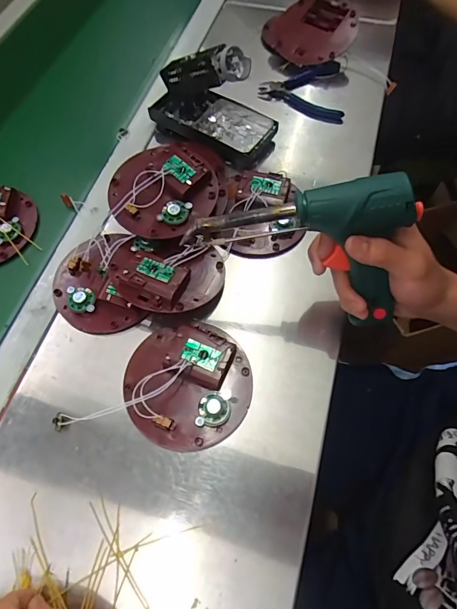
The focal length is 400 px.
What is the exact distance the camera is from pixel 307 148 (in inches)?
21.72

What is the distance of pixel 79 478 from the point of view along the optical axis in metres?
0.358

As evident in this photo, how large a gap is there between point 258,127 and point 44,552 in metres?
0.531

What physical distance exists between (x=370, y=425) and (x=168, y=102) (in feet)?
1.662

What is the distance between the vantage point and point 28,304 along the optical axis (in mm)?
428

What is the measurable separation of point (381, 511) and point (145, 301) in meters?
0.360

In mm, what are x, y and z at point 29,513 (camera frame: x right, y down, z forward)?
(-173, 181, 345)

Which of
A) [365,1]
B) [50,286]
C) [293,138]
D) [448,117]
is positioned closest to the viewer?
[50,286]

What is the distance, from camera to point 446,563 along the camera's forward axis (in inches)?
14.45

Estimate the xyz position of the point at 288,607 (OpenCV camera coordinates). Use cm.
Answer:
(4.6, 23.3, 31.4)

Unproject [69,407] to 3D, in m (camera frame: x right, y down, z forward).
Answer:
(-0.154, 0.099, 0.382)

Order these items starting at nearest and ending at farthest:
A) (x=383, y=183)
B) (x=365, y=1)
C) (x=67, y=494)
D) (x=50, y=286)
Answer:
(x=383, y=183), (x=67, y=494), (x=50, y=286), (x=365, y=1)

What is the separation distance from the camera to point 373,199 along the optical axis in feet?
0.985

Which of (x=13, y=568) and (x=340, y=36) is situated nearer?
(x=13, y=568)

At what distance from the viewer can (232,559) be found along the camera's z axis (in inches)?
12.94

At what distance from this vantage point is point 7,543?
33.4 centimetres

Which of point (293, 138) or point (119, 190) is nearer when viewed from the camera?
point (119, 190)

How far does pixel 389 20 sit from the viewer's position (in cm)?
66.3

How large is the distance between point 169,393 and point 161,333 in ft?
0.207

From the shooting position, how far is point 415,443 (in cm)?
45.5

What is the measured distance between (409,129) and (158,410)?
787 millimetres

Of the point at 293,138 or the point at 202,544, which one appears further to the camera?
the point at 293,138

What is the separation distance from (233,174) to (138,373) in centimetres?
29.9
